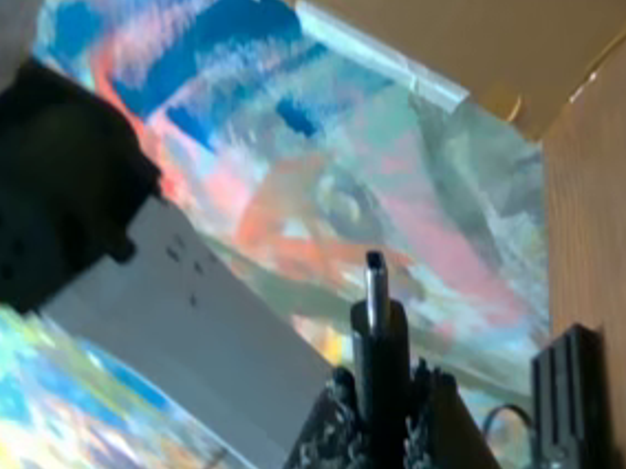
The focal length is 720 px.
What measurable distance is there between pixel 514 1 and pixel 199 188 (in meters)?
0.55

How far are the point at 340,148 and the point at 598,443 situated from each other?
0.59 meters

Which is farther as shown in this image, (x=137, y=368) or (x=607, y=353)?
(x=607, y=353)

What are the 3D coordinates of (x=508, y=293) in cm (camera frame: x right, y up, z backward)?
(30.0, -9.0, -108.5)

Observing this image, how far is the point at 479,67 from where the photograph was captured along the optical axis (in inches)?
33.23

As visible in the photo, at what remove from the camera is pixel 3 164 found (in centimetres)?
28.1

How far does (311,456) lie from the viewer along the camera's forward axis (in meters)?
0.08

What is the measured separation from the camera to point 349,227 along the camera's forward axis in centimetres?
108.2

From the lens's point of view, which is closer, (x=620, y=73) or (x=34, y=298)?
(x=34, y=298)

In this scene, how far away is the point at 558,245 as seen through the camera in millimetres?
690

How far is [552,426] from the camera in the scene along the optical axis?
530mm

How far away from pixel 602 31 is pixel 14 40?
67.9cm

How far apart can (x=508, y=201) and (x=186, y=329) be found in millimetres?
726

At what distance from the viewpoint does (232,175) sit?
3.525 ft

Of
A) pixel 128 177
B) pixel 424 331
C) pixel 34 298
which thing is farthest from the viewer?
pixel 424 331

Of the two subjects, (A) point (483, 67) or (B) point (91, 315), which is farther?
(A) point (483, 67)

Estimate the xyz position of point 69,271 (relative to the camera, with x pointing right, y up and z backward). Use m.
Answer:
(-0.096, -0.014, -0.292)

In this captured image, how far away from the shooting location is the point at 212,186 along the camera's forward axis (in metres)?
1.10

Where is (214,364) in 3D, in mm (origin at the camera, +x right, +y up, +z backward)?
(-44, -59, -340)

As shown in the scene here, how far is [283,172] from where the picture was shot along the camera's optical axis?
1.05 meters

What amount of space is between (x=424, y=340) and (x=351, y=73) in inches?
19.66

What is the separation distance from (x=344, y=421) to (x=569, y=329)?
0.54 meters

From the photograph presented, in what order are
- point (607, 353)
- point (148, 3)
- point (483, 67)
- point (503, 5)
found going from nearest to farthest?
1. point (607, 353)
2. point (503, 5)
3. point (483, 67)
4. point (148, 3)
